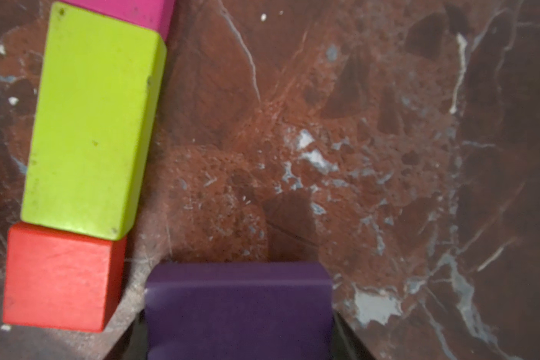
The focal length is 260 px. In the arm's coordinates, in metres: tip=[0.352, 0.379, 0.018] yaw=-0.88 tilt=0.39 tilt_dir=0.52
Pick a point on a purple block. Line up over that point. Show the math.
Purple block: pixel (234, 314)
Going straight down, the gripper lands at: (239, 320)
Offset right in the picture ≈ -0.003 m
Offset up in the picture ≈ 0.009 m
Picture right, in the arm's axes = (cos(yaw), sin(yaw)) = (cos(-0.88), sin(-0.88)) = (0.637, -0.771)
Picture up, in the arm's axes = (-sin(yaw), cos(yaw)) = (0.771, 0.637)
Move = offset right * picture right + offset up * picture up = -0.003 * (0.637, -0.771) + 0.009 * (0.771, 0.637) = (0.005, 0.008) m
Goal = tip + move = (0.352, 0.379) + (0.005, 0.008) = (0.357, 0.387) m
Distance to move = sqrt(0.005^2 + 0.008^2) = 0.009 m
Already lined up (within 0.02 m)? 0.009 < 0.02, so yes
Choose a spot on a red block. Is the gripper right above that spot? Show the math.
Red block: pixel (63, 268)
Going straight down, the gripper lands at: (239, 320)
Offset right in the picture ≈ -0.056 m
Offset up in the picture ≈ 0.024 m
Picture right, in the arm's axes = (cos(yaw), sin(yaw)) = (cos(-0.88), sin(-0.88)) = (0.637, -0.771)
Picture up, in the arm's axes = (-sin(yaw), cos(yaw)) = (0.771, 0.637)
Move = offset right * picture right + offset up * picture up = -0.056 * (0.637, -0.771) + 0.024 * (0.771, 0.637) = (-0.017, 0.058) m
Goal = tip + move = (0.352, 0.379) + (-0.017, 0.058) = (0.335, 0.437) m
Distance to move = sqrt((-0.017)^2 + 0.058^2) = 0.060 m
Lined up (within 0.02 m)? 0.060 >= 0.02, so no
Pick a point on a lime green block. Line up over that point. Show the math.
Lime green block: pixel (103, 59)
Going straight down, the gripper lands at: (239, 320)
Offset right in the picture ≈ -0.040 m
Offset up in the picture ≈ 0.081 m
Picture right, in the arm's axes = (cos(yaw), sin(yaw)) = (cos(-0.88), sin(-0.88)) = (0.637, -0.771)
Picture up, in the arm's axes = (-sin(yaw), cos(yaw)) = (0.771, 0.637)
Move = offset right * picture right + offset up * picture up = -0.040 * (0.637, -0.771) + 0.081 * (0.771, 0.637) = (0.037, 0.082) m
Goal = tip + move = (0.352, 0.379) + (0.037, 0.082) = (0.389, 0.461) m
Distance to move = sqrt(0.037^2 + 0.082^2) = 0.090 m
Already lined up (within 0.02 m)? 0.090 >= 0.02, so no
